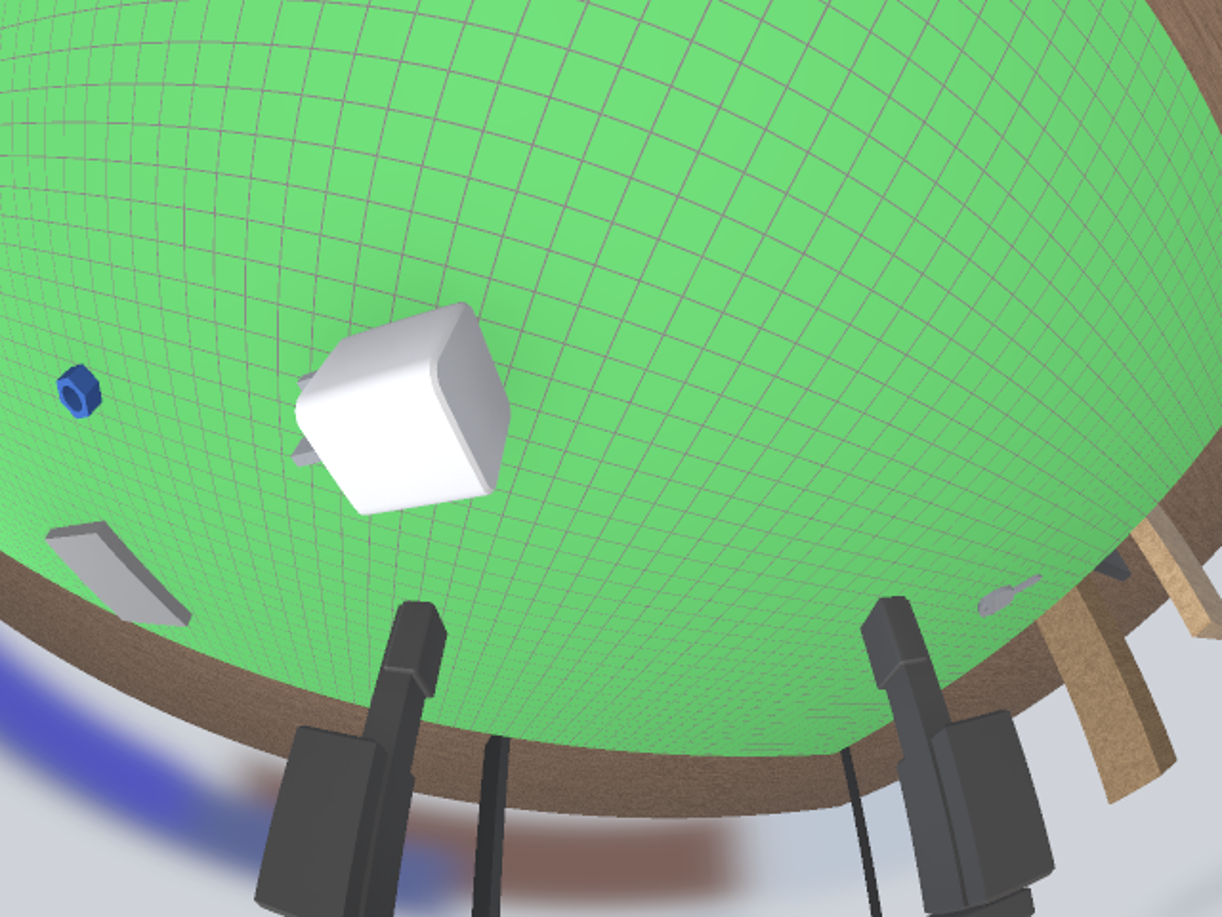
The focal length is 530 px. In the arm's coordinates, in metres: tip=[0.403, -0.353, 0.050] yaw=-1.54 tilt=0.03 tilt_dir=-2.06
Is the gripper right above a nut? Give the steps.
Nut: at (83, 386)
Going straight down, the gripper lands at: (642, 429)
Error right in the image ≈ -0.216 m
Error up in the image ≈ 0.036 m
Image right, in the arm's axes = (cos(yaw), sin(yaw)) = (cos(-1.54), sin(-1.54)) = (0.031, -1.000)
Image up, in the arm's axes = (-sin(yaw), cos(yaw)) = (1.000, 0.031)
Move = error right * image right + error up * image up = -0.216 * (0.031, -1.000) + 0.036 * (1.000, 0.031) = (0.029, 0.217) m
Goal = tip + move = (0.403, -0.353) + (0.029, 0.217) = (0.432, -0.136) m
Distance to move = sqrt(0.029^2 + 0.217^2) = 0.219 m
Lined up (within 0.02 m)? 0.219 >= 0.02, so no
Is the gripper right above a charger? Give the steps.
Charger: at (407, 413)
Going straight down, the gripper lands at: (642, 429)
Error right in the image ≈ -0.055 m
Error up in the image ≈ 0.036 m
Image right, in the arm's axes = (cos(yaw), sin(yaw)) = (cos(-1.54), sin(-1.54)) = (0.031, -1.000)
Image up, in the arm's axes = (-sin(yaw), cos(yaw)) = (1.000, 0.031)
Move = error right * image right + error up * image up = -0.055 * (0.031, -1.000) + 0.036 * (1.000, 0.031) = (0.034, 0.056) m
Goal = tip + move = (0.403, -0.353) + (0.034, 0.056) = (0.437, -0.297) m
Distance to move = sqrt(0.034^2 + 0.056^2) = 0.066 m
Lined up (within 0.02 m)? 0.066 >= 0.02, so no
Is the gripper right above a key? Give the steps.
Key: at (1003, 597)
Going straight down, the gripper lands at: (642, 429)
Error right in the image ≈ 0.218 m
Error up in the image ≈ -0.120 m
Image right, in the arm's axes = (cos(yaw), sin(yaw)) = (cos(-1.54), sin(-1.54)) = (0.031, -1.000)
Image up, in the arm's axes = (-sin(yaw), cos(yaw)) = (1.000, 0.031)
Move = error right * image right + error up * image up = 0.218 * (0.031, -1.000) + (-0.120) * (1.000, 0.031) = (-0.113, -0.222) m
Goal = tip + move = (0.403, -0.353) + (-0.113, -0.222) = (0.290, -0.575) m
Distance to move = sqrt((-0.113)^2 + (-0.222)^2) = 0.249 m
Lined up (within 0.02 m)? 0.249 >= 0.02, so no
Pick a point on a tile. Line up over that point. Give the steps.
Tile: at (117, 574)
Going straight down, the gripper lands at: (642, 429)
Error right in the image ≈ -0.302 m
Error up in the image ≈ -0.089 m
Image right, in the arm's axes = (cos(yaw), sin(yaw)) = (cos(-1.54), sin(-1.54)) = (0.031, -1.000)
Image up, in the arm's axes = (-sin(yaw), cos(yaw)) = (1.000, 0.031)
Move = error right * image right + error up * image up = -0.302 * (0.031, -1.000) + (-0.089) * (1.000, 0.031) = (-0.098, 0.299) m
Goal = tip + move = (0.403, -0.353) + (-0.098, 0.299) = (0.305, -0.054) m
Distance to move = sqrt((-0.098)^2 + 0.299^2) = 0.315 m
Lined up before moving (within 0.02 m)? 0.315 >= 0.02, so no
